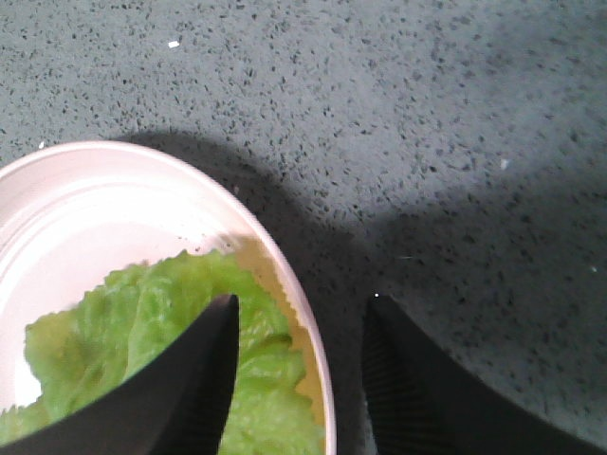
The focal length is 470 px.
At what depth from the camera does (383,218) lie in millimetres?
175

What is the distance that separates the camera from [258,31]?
19.8 cm

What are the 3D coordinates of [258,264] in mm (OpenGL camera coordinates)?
(-16, -18, -164)

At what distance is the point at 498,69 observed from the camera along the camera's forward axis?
0.170 metres

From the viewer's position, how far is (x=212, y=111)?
199 mm

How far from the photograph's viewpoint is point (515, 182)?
0.540 feet

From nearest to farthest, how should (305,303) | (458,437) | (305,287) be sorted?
(458,437)
(305,303)
(305,287)

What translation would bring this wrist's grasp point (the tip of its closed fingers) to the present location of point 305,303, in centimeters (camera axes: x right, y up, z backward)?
(0.1, 0.1, -3.3)

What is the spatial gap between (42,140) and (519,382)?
0.231 m

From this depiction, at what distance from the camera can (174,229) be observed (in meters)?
0.194

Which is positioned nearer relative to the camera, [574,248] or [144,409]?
[144,409]

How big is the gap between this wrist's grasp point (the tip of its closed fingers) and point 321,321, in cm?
5.9

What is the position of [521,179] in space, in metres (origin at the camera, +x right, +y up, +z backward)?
(0.076, 0.012, -0.164)

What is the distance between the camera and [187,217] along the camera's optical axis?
190mm

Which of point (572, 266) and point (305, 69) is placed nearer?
point (572, 266)

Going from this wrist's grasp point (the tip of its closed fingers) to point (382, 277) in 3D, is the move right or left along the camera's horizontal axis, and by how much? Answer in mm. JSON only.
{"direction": "right", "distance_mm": 29}

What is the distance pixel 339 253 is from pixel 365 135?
47 millimetres

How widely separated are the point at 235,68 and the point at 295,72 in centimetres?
2.7

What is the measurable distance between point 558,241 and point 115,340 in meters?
0.165

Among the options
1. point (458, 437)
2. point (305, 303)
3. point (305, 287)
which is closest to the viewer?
point (458, 437)

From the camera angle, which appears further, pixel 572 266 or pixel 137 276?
pixel 137 276

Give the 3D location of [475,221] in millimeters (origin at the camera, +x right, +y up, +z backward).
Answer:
(61, -2, -167)

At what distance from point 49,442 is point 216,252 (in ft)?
0.361

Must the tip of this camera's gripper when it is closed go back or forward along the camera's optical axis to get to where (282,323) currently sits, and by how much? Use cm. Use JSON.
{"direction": "forward", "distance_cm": 4.4}

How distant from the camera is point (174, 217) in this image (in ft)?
0.632

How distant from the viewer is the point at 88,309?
0.195 metres

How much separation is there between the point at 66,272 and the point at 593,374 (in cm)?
20.9
